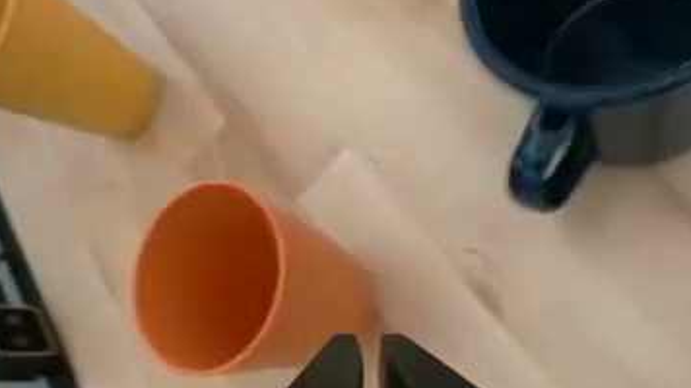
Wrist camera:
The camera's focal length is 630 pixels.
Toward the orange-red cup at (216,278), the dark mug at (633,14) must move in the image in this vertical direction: down.
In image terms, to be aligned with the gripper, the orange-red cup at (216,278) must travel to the right.
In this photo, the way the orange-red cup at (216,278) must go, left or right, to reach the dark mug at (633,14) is right.
